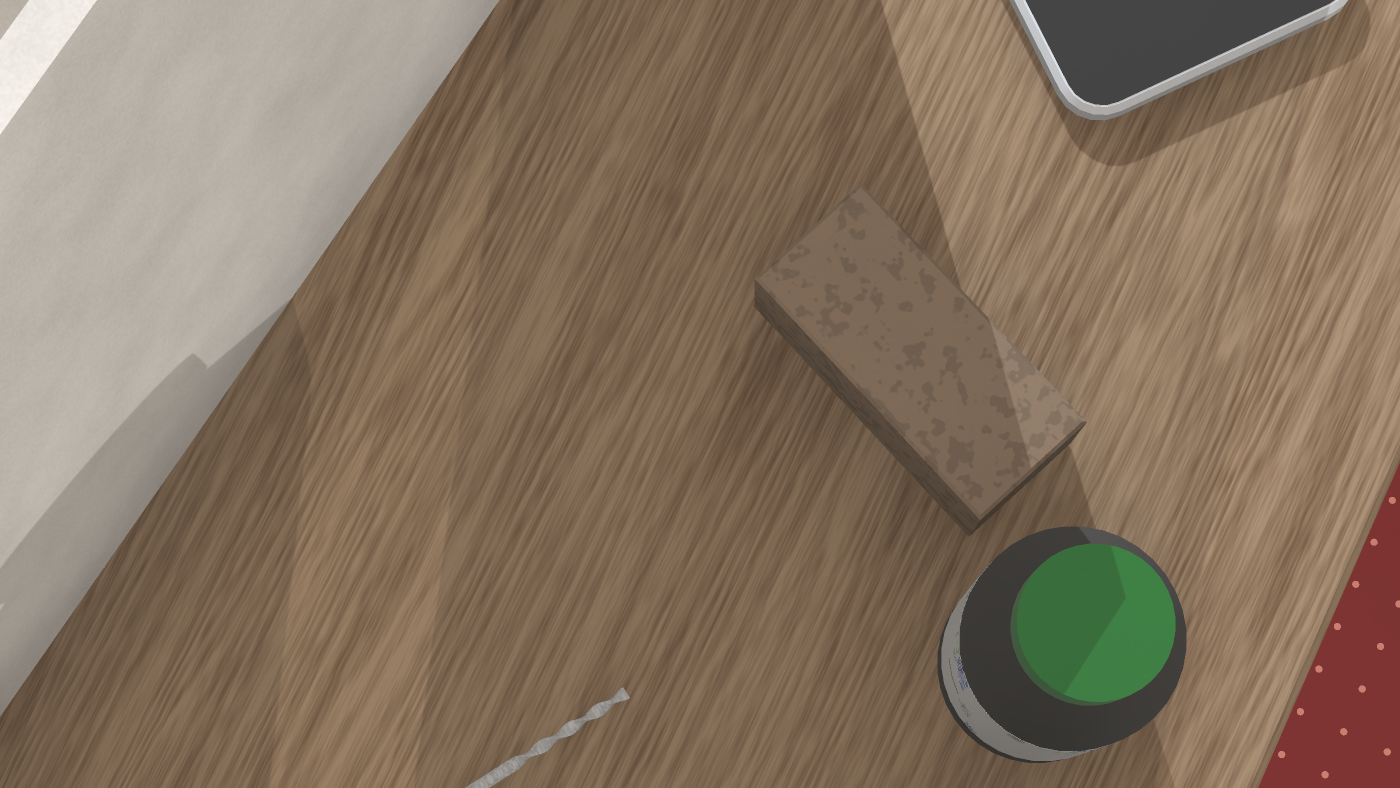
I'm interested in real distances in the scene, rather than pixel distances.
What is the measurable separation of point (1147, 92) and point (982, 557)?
0.115 metres

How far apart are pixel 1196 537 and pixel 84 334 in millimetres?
261

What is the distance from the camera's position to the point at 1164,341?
66.9cm

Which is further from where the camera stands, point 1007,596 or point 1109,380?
point 1109,380

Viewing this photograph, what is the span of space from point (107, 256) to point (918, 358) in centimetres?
18.8

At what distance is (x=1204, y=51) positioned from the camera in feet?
2.202

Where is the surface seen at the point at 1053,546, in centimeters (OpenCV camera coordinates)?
(7.0, 3.0, 57.0)

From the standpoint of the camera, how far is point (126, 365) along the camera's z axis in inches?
23.11

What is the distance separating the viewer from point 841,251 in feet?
2.094

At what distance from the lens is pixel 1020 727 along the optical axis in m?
0.573

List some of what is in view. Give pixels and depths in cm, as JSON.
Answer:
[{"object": "box", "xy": [915, 359], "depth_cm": 63.4}]

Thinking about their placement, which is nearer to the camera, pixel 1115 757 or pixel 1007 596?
pixel 1007 596

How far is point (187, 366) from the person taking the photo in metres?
0.628

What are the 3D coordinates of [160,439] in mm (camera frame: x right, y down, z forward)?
(-121, 10, 643)

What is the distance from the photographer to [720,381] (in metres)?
0.669

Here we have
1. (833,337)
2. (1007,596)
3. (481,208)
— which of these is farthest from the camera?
(481,208)

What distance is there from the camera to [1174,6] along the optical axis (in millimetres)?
673

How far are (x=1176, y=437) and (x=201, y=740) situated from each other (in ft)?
0.771
